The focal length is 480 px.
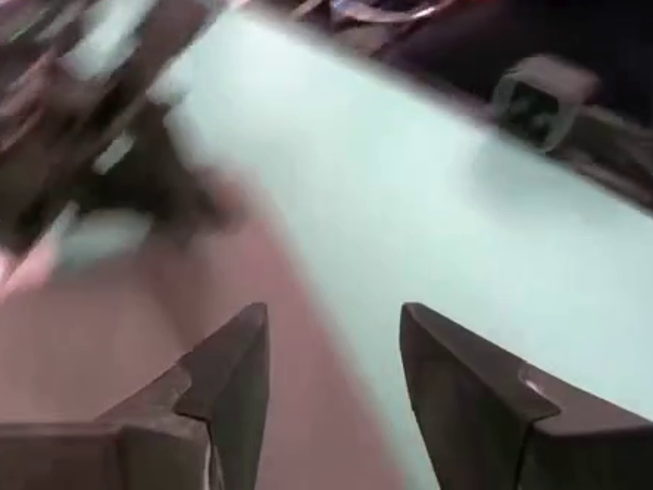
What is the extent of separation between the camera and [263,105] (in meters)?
0.363

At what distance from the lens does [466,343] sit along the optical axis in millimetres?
85

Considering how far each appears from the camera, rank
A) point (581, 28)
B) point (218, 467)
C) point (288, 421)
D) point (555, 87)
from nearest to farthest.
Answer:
point (218, 467)
point (288, 421)
point (555, 87)
point (581, 28)

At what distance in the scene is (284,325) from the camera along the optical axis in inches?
10.15

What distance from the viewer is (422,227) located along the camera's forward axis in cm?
29.8

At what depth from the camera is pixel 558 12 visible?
445 mm

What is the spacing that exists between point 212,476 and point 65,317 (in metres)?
0.237

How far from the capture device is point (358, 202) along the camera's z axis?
30.9 cm

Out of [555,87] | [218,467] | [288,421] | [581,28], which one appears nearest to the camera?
[218,467]

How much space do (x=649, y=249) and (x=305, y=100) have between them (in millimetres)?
246

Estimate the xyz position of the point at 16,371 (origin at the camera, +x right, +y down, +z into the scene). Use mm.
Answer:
(-163, 66, 237)

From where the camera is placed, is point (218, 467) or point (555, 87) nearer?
point (218, 467)

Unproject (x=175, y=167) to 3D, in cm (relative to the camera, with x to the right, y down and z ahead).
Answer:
(-8.4, -4.3, 25.8)

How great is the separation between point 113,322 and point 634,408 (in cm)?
26.6

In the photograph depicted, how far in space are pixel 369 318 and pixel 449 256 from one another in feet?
0.208

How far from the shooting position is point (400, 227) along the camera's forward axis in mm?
297

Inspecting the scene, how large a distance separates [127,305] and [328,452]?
0.445 feet

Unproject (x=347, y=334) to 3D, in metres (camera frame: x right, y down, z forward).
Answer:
(0.011, 0.048, 0.255)

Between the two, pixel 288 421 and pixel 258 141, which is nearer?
pixel 288 421

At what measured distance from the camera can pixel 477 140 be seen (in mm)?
343

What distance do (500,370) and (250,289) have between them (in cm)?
20.8

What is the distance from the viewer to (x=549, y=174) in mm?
324
